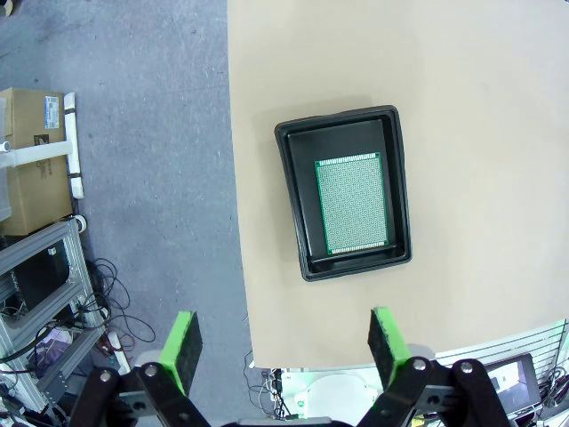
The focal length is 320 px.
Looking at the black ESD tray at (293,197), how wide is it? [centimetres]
Around 13.3 cm

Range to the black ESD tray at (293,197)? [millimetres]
Around 351 mm

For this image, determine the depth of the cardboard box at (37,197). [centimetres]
Around 105.6 cm

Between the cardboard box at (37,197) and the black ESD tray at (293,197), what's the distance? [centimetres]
Around 126.2 cm

